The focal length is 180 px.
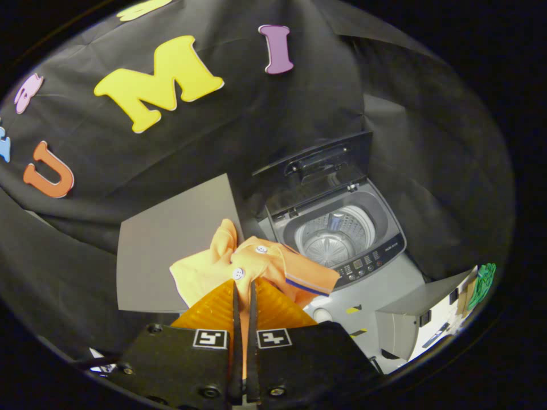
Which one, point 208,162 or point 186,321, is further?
point 208,162

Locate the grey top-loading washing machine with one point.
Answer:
[366,279]

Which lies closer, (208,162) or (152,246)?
(152,246)

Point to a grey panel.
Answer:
(417, 299)

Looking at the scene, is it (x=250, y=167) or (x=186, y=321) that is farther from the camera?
(x=250, y=167)

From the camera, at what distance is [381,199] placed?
20.58 inches

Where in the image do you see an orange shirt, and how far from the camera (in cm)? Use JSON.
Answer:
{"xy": [247, 265], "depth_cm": 14.8}

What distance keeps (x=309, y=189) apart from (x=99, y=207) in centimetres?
94.1

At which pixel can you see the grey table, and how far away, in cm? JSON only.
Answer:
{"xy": [162, 250], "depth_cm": 30.6}

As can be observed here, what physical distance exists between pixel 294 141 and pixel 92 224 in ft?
3.98

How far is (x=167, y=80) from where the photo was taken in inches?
13.45

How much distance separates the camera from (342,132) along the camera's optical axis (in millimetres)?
830

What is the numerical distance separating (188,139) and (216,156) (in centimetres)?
15.9

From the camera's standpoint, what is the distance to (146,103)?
37.3 centimetres

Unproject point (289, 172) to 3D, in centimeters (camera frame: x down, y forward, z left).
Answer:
(-8.7, 42.1, -3.8)

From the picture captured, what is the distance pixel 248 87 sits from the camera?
1.680 feet

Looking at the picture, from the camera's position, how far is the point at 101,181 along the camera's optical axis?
50.4 centimetres

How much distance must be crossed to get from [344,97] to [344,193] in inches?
21.24

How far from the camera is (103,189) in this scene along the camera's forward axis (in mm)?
535

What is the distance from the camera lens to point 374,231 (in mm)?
530

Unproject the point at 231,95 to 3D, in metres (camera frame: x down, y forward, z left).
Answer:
(-0.434, 0.509, 0.128)

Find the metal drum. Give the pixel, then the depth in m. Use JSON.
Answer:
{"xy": [335, 236], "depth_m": 0.615}
